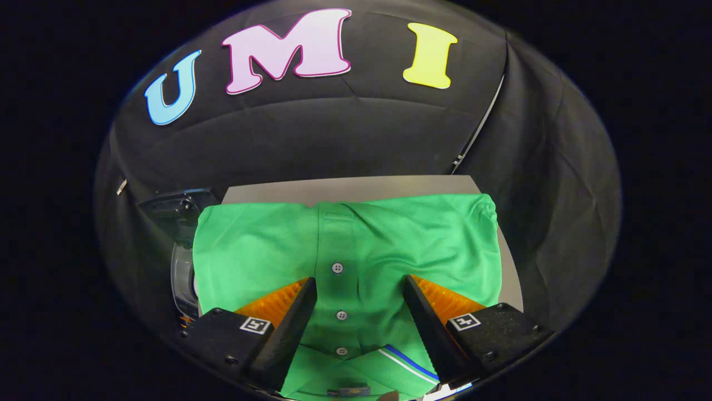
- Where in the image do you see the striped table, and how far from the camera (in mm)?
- I can't tell, because I don't see any striped table.
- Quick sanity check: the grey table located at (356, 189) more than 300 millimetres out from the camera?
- No.
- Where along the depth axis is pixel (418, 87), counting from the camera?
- Looks like 401 millimetres.
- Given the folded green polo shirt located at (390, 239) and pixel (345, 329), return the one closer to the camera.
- Closer: pixel (345, 329)
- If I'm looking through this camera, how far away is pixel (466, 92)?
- About 400 millimetres from the camera.
